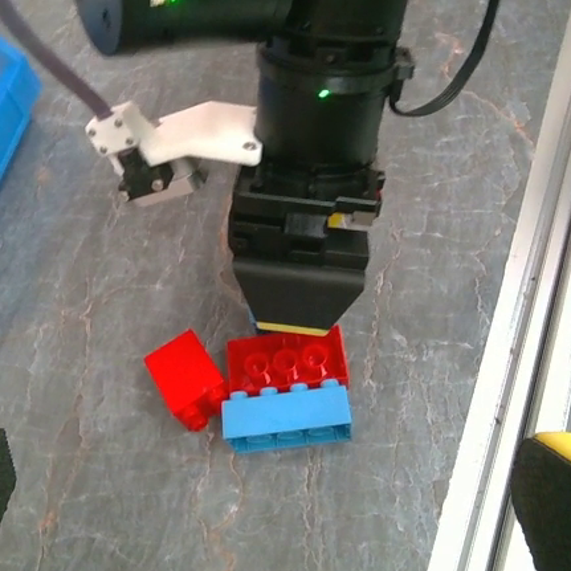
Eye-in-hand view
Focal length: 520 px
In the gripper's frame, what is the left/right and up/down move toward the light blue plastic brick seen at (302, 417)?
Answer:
0.020 m to the right / 0.108 m down
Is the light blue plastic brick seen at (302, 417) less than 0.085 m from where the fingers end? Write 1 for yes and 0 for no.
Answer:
0
